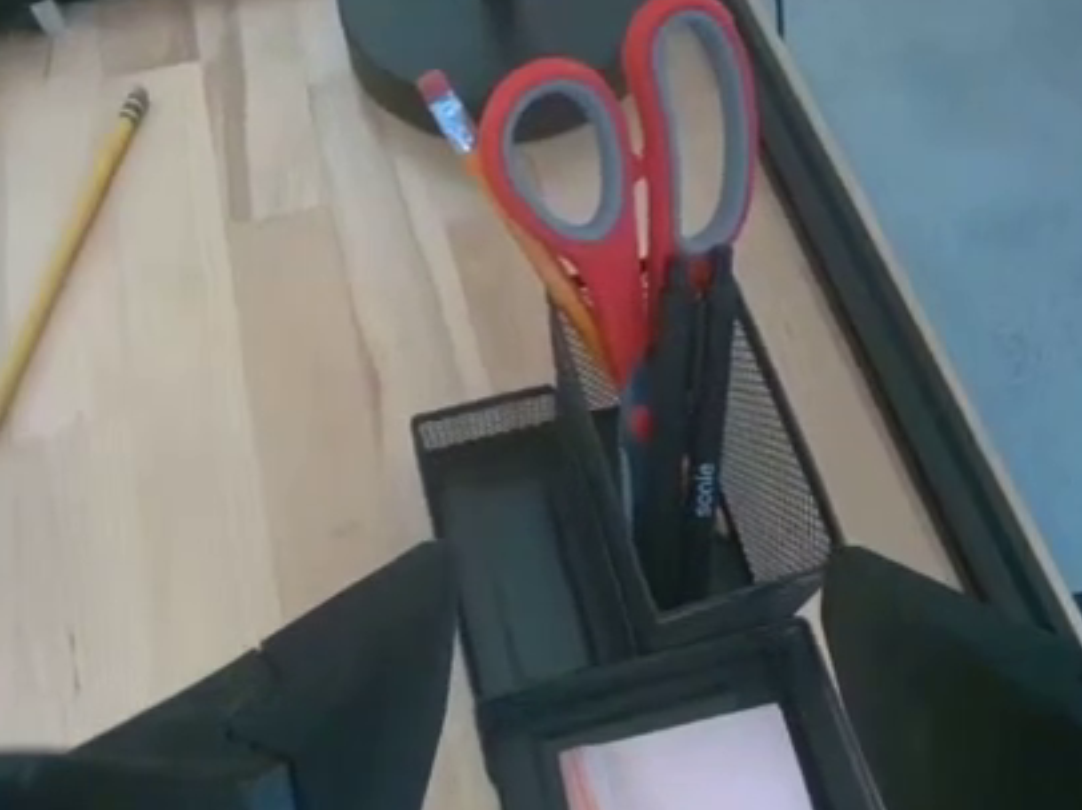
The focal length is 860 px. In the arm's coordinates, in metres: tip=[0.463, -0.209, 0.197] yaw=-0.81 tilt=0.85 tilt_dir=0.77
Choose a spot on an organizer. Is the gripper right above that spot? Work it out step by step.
Organizer: at (510, 558)
Going straight down, the gripper lands at: (598, 803)
Gap right in the image ~ -0.030 m
Gap up in the image ~ 0.083 m
Image right, in the arm's axes = (cos(yaw), sin(yaw)) = (cos(-0.81), sin(-0.81)) = (0.689, -0.724)
Image up, in the arm's axes = (-sin(yaw), cos(yaw)) = (0.724, 0.689)
Move = gap right * image right + gap up * image up = -0.030 * (0.689, -0.724) + 0.083 * (0.724, 0.689) = (0.039, 0.079) m
New position = tip + move = (0.463, -0.209) + (0.039, 0.079) = (0.502, -0.130) m
Length of the move = sqrt(0.039**2 + 0.079**2) = 0.088 m
Lined up (within 0.02 m)? 0.088 >= 0.02, so no
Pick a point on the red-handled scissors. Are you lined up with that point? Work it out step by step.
Red-handled scissors: at (630, 171)
Going straight down, the gripper lands at: (598, 803)
Gap right in the image ~ 0.006 m
Gap up in the image ~ 0.135 m
Image right, in the arm's axes = (cos(yaw), sin(yaw)) = (cos(-0.81), sin(-0.81)) = (0.689, -0.724)
Image up, in the arm's axes = (-sin(yaw), cos(yaw)) = (0.724, 0.689)
Move = gap right * image right + gap up * image up = 0.006 * (0.689, -0.724) + 0.135 * (0.724, 0.689) = (0.102, 0.089) m
New position = tip + move = (0.463, -0.209) + (0.102, 0.089) = (0.565, -0.120) m
Length of the move = sqrt(0.102**2 + 0.089**2) = 0.135 m
Lined up (within 0.02 m)? 0.135 >= 0.02, so no
